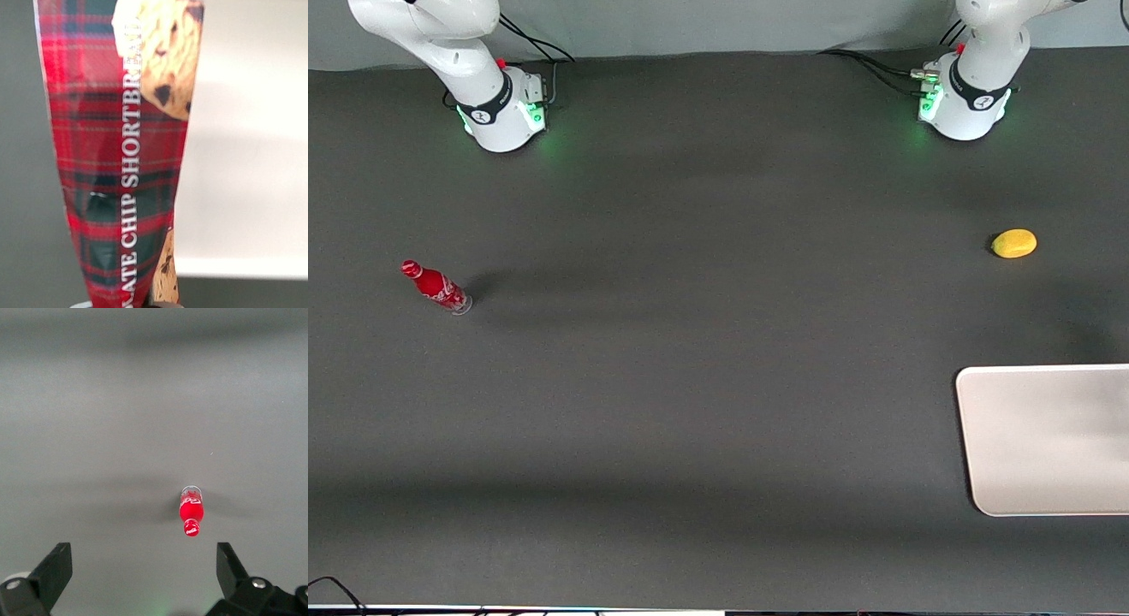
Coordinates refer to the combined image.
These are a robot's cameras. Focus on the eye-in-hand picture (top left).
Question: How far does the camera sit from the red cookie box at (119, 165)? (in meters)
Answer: approx. 0.083 meters

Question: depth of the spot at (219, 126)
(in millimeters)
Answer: approx. 334 millimeters

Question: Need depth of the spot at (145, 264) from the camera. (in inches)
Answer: approx. 3.7 inches

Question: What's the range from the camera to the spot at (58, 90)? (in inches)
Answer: approx. 3.3 inches

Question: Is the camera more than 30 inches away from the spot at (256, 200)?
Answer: no

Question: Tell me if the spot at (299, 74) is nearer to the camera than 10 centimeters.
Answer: no

